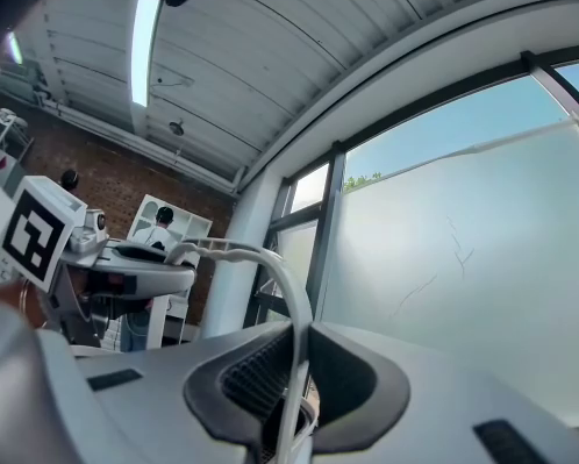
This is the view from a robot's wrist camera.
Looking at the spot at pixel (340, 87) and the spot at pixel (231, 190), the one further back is the spot at pixel (231, 190).
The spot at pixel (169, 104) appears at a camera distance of 1.66 m.
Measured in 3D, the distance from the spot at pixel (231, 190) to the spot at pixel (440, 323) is 2.82 m.
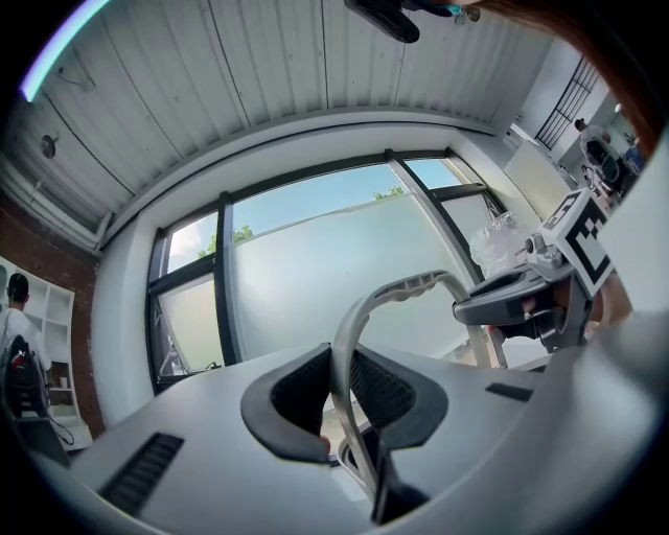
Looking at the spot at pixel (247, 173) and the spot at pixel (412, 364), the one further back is the spot at pixel (247, 173).
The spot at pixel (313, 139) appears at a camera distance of 1.08 m.
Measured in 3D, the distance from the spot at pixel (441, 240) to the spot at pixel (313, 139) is 1.31 m.
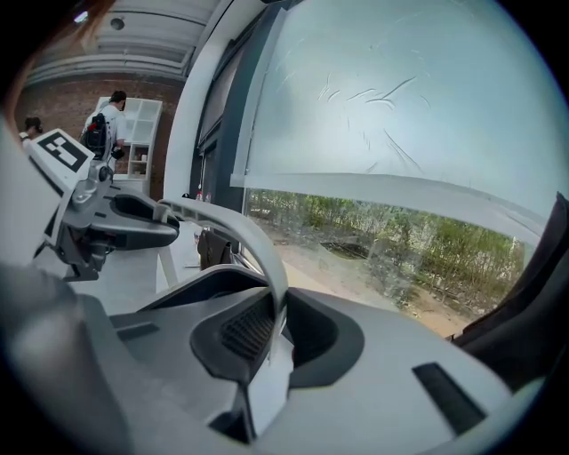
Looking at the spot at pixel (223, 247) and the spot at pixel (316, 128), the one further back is the spot at pixel (223, 247).
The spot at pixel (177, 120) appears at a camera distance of 0.84 m.
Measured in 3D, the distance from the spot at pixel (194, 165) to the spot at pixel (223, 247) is 1.15 m.
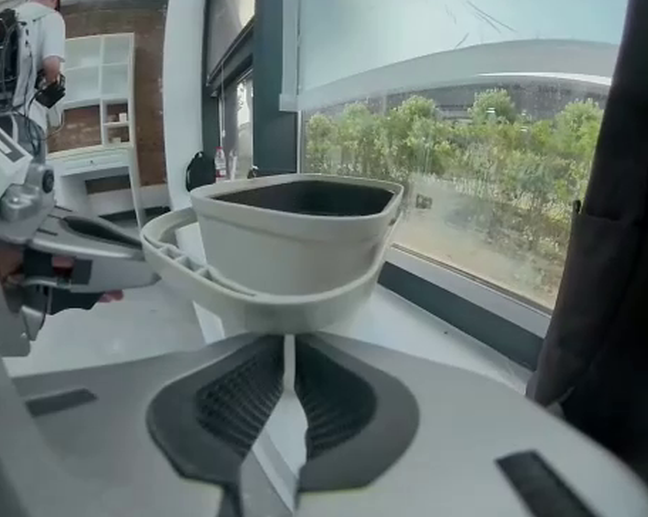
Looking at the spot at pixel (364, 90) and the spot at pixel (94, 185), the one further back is the spot at pixel (94, 185).
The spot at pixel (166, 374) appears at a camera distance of 0.06 m.
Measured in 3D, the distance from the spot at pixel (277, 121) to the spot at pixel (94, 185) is 2.24 m.
